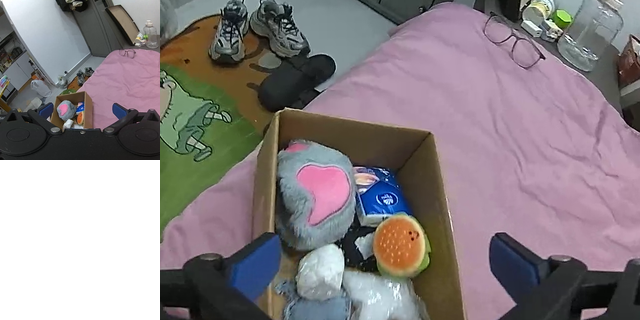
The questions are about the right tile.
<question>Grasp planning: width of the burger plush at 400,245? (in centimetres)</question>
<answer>About 5cm</answer>
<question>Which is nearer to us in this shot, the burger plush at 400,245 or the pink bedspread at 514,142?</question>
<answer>The burger plush</answer>
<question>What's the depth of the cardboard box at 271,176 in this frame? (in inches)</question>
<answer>About 11in</answer>
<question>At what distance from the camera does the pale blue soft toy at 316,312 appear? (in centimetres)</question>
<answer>About 30cm</answer>
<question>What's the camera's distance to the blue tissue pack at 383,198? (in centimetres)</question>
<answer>About 37cm</answer>
